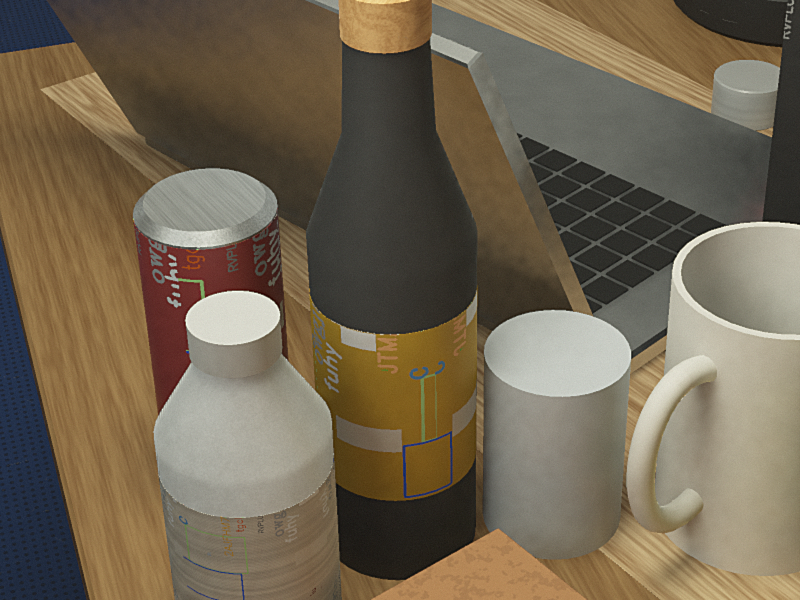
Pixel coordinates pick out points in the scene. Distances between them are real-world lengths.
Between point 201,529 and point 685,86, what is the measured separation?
0.518m

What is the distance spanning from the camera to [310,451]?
0.555m

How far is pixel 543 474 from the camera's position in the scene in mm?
635

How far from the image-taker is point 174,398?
1.836ft

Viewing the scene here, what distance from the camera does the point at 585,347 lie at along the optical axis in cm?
63.9

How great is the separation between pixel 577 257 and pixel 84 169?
10.98 inches

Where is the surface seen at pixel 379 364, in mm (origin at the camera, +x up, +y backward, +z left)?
(-22, -594, 7)

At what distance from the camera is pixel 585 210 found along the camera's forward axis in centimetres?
84.8

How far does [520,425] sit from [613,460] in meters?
0.042

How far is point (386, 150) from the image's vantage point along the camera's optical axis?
0.562m

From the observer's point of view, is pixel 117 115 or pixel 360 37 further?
pixel 117 115

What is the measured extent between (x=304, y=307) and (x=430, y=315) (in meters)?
0.225

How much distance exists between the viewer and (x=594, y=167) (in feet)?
2.889

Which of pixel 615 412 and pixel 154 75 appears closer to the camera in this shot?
pixel 615 412

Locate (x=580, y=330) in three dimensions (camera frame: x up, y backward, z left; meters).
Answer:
(-0.012, -0.648, -0.068)

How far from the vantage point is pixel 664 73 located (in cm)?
99.4

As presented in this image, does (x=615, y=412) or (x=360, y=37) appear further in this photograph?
(x=615, y=412)

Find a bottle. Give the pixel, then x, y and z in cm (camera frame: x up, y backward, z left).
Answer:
(395, 304), at (-0.2, -58.0, 0.2)
